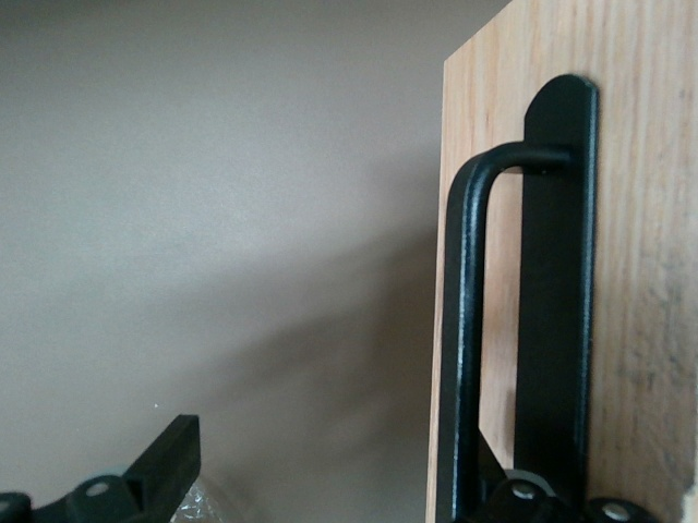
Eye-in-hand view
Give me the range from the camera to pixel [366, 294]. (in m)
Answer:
Somewhere near 0.371 m.
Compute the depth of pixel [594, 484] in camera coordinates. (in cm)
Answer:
It's roughly 10.5 cm from the lens.
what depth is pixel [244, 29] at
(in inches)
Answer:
Approximately 13.1 in.
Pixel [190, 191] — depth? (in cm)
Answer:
It's about 33.4 cm away.
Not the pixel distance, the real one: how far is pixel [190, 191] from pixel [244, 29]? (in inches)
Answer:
My estimate is 5.3 in.
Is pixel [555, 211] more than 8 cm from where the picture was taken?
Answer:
Yes.
